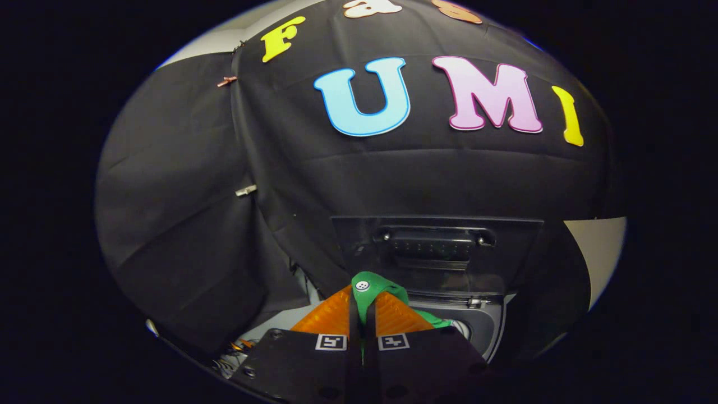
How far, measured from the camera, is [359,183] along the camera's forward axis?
2.189 ft

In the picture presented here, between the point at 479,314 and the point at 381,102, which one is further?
the point at 381,102

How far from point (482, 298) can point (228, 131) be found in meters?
1.247

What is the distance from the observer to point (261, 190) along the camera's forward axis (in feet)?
2.767

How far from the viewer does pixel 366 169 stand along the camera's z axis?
2.073 feet

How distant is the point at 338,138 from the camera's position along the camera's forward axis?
610 mm

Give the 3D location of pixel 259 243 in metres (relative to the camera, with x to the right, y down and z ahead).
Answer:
(-0.593, 0.223, 0.907)

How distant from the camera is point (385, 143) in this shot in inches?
22.24

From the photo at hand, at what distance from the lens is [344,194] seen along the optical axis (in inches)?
28.11

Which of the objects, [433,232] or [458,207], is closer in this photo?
[433,232]

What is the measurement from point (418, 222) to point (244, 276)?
989mm

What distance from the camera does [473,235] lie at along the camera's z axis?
25.9cm

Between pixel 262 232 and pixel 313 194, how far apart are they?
0.458 metres

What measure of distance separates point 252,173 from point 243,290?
752 mm

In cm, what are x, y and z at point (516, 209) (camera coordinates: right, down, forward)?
(55.0, 0.1, 49.3)

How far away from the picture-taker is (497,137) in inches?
16.49

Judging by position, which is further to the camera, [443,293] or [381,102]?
[381,102]

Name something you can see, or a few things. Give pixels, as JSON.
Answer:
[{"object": "pale wall strip", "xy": [599, 252]}, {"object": "green garment", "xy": [367, 292]}]
